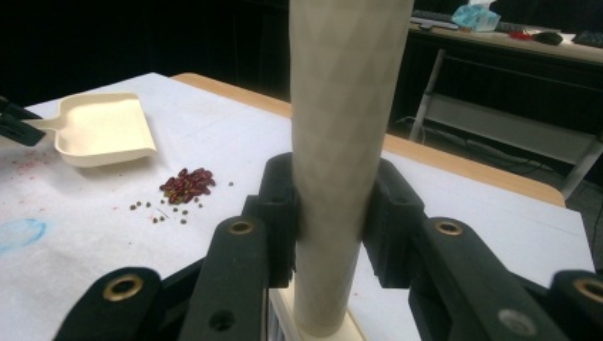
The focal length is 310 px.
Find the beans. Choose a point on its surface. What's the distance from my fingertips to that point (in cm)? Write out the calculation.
Where the fingertips would meet: at (325, 188), depth ~ 11.2 cm
Beans: at (187, 185), depth ~ 37.2 cm
Forward = object depth - fingertip depth = 37.2 - 11.2 = 26.0 cm
Right of the fingertips ~ -14.6 cm
Down from the fingertips ~ 1.2 cm
Distance = sqrt(forward**2 + right**2 + down**2) = sqrt(26.0**2 + (-14.6)**2 + 1.2**2) = 29.8 cm
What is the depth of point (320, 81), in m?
0.064
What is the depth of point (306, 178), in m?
0.080
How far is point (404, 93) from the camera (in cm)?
173.9
